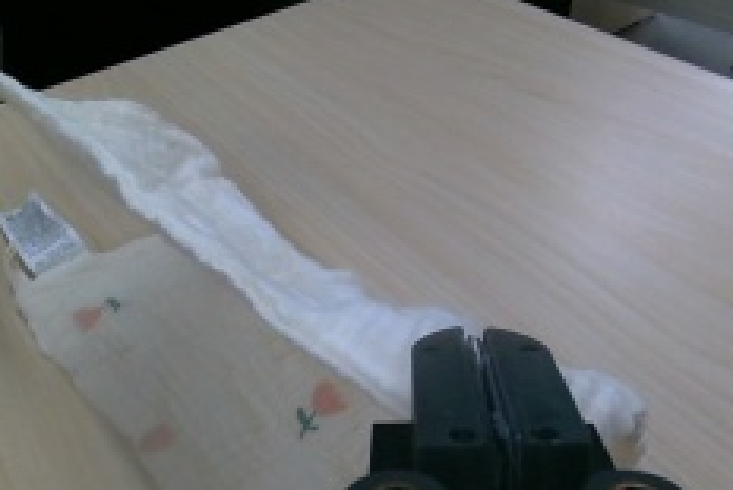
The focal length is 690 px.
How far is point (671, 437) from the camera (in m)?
0.269
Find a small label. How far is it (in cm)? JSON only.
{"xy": [42, 241], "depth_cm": 38.4}
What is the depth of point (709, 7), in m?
1.465
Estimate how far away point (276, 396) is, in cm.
29.5
